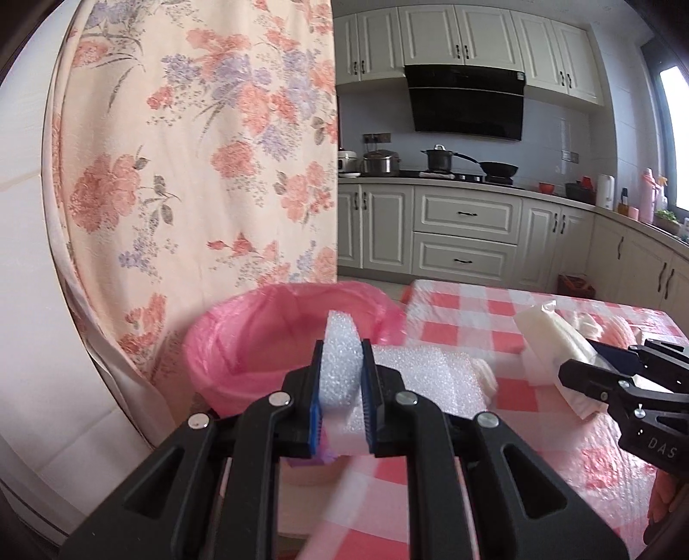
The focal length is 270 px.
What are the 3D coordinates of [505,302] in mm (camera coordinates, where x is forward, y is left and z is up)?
(457, -323, -37)

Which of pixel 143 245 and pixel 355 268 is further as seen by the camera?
pixel 355 268

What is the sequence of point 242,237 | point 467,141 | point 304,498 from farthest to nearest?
point 467,141
point 242,237
point 304,498

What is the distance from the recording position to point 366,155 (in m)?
1.844

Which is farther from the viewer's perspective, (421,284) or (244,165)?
(421,284)

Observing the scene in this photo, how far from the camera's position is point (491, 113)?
1.464 meters

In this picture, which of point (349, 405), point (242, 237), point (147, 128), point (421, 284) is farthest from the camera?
point (421, 284)

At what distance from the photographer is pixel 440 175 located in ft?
5.349

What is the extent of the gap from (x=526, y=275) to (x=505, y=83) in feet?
4.606

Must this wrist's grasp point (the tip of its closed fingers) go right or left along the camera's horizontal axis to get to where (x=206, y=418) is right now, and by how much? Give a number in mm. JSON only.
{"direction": "left", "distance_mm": 42}

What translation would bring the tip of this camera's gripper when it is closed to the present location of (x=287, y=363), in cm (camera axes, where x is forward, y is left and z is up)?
(25.3, 8.4, -8.6)

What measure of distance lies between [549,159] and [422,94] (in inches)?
45.60

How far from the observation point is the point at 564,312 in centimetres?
39.8

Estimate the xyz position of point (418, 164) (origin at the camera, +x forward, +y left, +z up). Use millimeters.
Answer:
(2018, -632, 998)

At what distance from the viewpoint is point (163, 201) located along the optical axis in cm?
30.4

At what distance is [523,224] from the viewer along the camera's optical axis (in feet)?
4.605

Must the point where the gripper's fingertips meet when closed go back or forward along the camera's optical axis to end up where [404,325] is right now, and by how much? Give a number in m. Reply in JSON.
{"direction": "forward", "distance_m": 0.148}

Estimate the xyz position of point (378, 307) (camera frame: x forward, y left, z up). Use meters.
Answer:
(0.304, -0.040, -0.027)

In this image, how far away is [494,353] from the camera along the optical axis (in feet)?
1.088

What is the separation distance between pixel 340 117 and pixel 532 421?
2644 millimetres

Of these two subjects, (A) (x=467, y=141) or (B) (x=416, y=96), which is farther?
(A) (x=467, y=141)

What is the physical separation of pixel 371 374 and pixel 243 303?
31.8cm

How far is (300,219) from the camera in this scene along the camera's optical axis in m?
0.606

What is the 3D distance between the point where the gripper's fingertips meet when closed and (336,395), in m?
0.035

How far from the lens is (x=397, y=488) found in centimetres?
17.9

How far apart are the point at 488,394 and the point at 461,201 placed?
1589 millimetres

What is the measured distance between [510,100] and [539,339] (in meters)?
2.097
